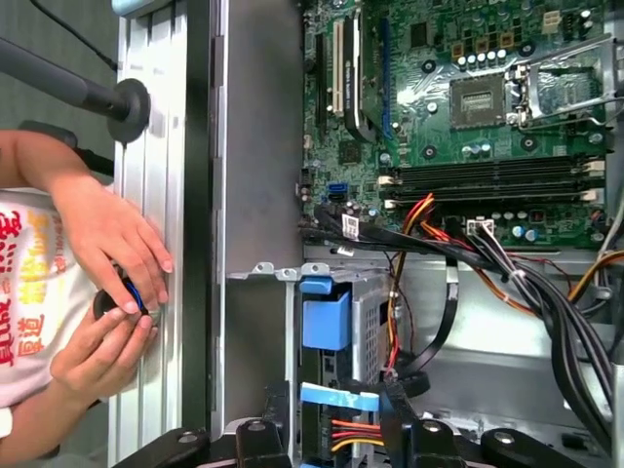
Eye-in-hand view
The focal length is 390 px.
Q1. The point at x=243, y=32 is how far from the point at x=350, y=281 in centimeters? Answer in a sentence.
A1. The direct distance between the point at x=350, y=281 and the point at x=243, y=32 works out to 19.5 centimeters.

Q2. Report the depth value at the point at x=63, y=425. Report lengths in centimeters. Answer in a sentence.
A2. In camera coordinates, the point at x=63, y=425 has a depth of 54.3 centimeters.

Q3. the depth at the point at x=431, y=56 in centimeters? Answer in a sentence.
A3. The point at x=431, y=56 appears at a camera distance of 33.0 centimeters.

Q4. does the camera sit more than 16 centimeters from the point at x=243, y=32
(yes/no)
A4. yes

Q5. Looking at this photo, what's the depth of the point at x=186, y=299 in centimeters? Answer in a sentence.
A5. The distance from the camera to the point at x=186, y=299 is 23.4 centimeters.

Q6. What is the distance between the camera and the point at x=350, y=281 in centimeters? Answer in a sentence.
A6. The camera's distance to the point at x=350, y=281 comes out to 22.2 centimeters.

